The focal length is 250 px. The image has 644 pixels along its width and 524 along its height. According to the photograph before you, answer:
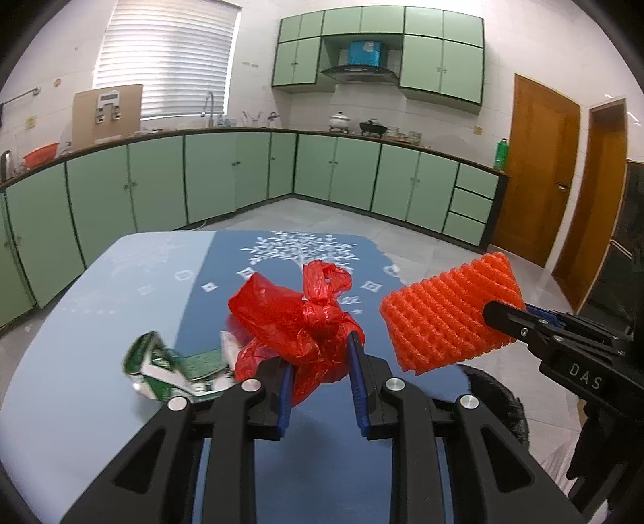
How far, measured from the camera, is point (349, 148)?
7.019 ft

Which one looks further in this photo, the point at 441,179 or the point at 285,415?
the point at 441,179

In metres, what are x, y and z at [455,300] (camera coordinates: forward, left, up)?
(0.153, -0.092, -0.018)

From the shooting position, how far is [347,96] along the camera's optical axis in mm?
2334

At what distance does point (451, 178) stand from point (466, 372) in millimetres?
1839

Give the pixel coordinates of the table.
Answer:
(101, 290)

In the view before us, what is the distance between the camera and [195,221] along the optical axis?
168.6 centimetres

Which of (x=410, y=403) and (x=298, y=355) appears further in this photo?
(x=298, y=355)

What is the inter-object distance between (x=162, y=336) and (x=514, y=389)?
46.61 inches

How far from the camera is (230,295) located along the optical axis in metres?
0.317

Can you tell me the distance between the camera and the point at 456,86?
144.6 centimetres

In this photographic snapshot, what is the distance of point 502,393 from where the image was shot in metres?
0.416

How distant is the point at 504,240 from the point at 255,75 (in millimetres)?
3295

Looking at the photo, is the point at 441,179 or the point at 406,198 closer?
the point at 441,179

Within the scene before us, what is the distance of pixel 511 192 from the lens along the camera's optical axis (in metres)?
1.900

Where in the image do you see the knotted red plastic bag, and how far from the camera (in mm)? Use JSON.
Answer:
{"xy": [298, 319], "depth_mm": 107}

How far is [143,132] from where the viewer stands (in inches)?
44.50

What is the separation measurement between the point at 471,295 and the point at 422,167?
2116 mm

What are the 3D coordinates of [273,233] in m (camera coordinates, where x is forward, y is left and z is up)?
(0.494, 0.101, 0.084)

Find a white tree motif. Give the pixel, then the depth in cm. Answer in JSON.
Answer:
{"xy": [302, 250], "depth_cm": 44.9}
